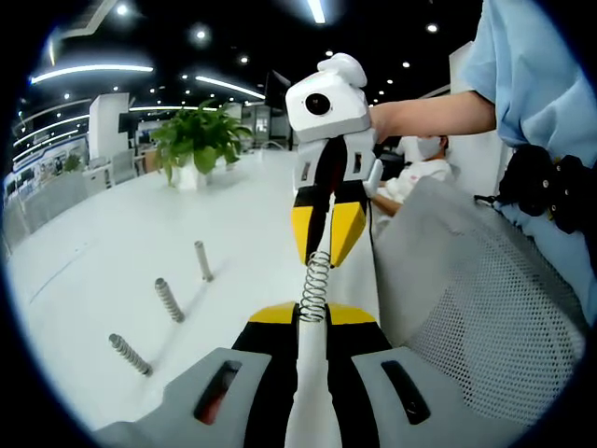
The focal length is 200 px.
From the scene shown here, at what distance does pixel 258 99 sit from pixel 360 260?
6.27m

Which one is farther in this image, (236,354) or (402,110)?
(402,110)

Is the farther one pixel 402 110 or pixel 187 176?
pixel 187 176

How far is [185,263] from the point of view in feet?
0.86

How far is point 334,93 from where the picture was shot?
0.14 meters

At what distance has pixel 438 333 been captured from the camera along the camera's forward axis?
145 mm

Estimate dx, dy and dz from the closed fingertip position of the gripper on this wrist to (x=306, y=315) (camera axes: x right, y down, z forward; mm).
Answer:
(-4, 1, -5)

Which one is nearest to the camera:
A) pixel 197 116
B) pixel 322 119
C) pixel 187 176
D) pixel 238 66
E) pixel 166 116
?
pixel 322 119

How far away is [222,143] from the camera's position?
585 millimetres

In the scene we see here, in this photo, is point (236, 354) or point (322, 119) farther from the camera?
point (322, 119)

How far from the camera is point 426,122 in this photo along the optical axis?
0.23 metres

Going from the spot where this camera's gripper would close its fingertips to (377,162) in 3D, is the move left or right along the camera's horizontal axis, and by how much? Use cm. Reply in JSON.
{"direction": "right", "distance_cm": 5.8}

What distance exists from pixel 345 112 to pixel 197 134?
1.715 feet

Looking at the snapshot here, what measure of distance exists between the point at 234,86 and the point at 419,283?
6.09m

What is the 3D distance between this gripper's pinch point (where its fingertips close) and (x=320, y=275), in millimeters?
27

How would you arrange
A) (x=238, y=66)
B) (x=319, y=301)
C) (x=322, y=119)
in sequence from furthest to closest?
(x=238, y=66) > (x=322, y=119) > (x=319, y=301)

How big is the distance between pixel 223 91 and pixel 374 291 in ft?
20.53

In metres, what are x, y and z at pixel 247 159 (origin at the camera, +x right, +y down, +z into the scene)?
(-0.397, -0.394, 1.250)

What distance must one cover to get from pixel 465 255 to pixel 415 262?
0.07 meters

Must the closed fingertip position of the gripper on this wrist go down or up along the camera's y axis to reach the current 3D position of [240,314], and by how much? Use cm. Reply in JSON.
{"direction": "down", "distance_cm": 5.0}

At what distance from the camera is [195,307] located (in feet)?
0.63

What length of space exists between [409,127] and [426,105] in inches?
2.00

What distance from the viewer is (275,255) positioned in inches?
12.10

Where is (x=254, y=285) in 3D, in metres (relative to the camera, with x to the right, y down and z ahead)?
(-0.069, 0.089, 0.242)

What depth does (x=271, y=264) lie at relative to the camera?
28.5 cm

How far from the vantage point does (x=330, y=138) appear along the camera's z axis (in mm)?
193

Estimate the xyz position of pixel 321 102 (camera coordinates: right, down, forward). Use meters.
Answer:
(0.013, -0.102, 0.154)
